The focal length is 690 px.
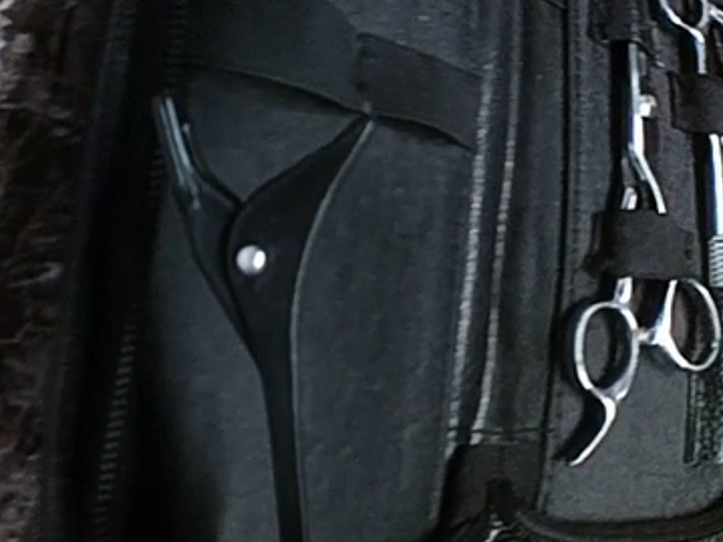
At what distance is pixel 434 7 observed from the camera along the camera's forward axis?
0.504 ft

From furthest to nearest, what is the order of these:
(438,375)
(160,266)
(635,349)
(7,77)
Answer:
1. (635,349)
2. (438,375)
3. (7,77)
4. (160,266)

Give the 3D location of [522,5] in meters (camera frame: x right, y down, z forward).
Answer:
(0.044, -0.070, 0.172)

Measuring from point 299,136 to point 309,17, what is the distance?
0.024 metres

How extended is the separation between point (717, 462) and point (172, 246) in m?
0.176

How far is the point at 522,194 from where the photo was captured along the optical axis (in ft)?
0.552

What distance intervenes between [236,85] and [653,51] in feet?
0.443

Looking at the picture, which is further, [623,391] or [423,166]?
[623,391]

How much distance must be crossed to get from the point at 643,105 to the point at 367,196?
0.311 feet

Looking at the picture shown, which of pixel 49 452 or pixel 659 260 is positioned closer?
pixel 49 452

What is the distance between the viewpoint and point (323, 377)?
0.135 metres

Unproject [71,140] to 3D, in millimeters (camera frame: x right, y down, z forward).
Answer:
(-61, -27, 135)

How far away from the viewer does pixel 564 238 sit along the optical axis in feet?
0.571

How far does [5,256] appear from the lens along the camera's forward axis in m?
0.129

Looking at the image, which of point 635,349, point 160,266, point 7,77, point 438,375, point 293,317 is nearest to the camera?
point 293,317

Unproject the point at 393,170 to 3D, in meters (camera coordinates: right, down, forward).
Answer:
(0.007, -0.021, 0.145)

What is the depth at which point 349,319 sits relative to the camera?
13.9 cm

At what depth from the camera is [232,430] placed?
4.76 inches

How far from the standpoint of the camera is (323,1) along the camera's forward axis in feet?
0.433

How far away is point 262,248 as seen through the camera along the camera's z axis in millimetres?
77

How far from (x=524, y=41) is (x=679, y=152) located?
0.061 meters
